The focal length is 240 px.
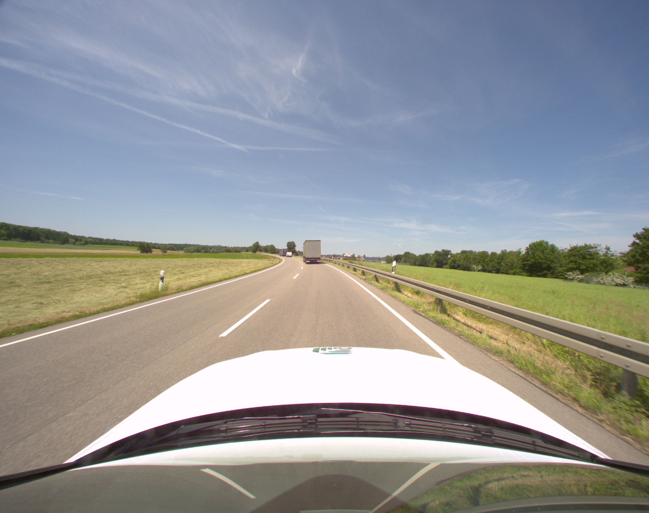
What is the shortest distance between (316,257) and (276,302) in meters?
31.9

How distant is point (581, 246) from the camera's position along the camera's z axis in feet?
190

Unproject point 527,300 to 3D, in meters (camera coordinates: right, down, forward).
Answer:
(9.51, 2.15, 11.62)

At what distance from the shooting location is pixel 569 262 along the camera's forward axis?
58.6 m

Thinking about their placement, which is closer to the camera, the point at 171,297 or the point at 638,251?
the point at 171,297

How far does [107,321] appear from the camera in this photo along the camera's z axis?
6048 millimetres

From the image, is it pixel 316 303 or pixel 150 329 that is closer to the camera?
pixel 150 329

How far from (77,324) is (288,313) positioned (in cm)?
494

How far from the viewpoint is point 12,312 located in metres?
10.2

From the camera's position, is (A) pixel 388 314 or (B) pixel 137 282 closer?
(A) pixel 388 314

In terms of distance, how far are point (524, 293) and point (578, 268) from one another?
63399 millimetres

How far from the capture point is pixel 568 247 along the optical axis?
60.2m

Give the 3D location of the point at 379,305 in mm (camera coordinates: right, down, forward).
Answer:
(1493, 1486, 7183)

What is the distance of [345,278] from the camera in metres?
15.7

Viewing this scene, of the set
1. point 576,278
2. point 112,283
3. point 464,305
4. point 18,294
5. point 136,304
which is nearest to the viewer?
point 464,305

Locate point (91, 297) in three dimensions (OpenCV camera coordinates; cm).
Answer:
(-1378, 241, 1410)

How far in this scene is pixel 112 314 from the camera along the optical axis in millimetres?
6771

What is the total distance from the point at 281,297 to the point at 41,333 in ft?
19.1

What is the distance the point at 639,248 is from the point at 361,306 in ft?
215

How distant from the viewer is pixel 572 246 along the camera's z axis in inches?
2329

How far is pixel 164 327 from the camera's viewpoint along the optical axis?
17.8 ft

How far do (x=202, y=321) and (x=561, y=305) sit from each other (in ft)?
51.0

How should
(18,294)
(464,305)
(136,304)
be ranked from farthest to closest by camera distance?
(18,294), (136,304), (464,305)
